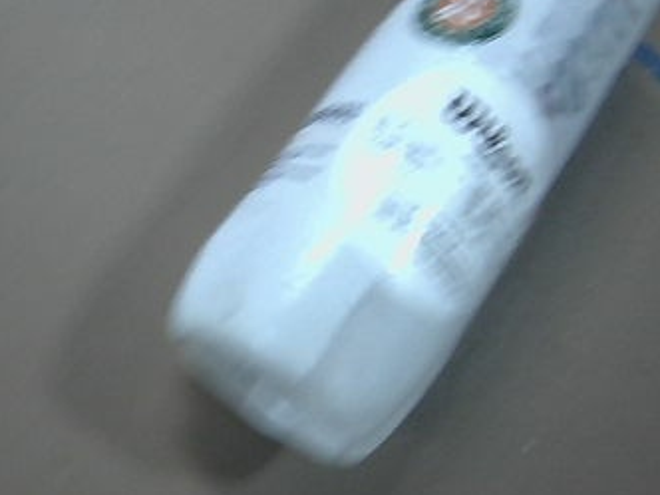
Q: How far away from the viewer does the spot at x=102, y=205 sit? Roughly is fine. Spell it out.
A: eleven inches
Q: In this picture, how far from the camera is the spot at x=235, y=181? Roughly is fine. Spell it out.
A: twelve inches
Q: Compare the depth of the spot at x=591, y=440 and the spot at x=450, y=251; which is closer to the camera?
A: the spot at x=450, y=251
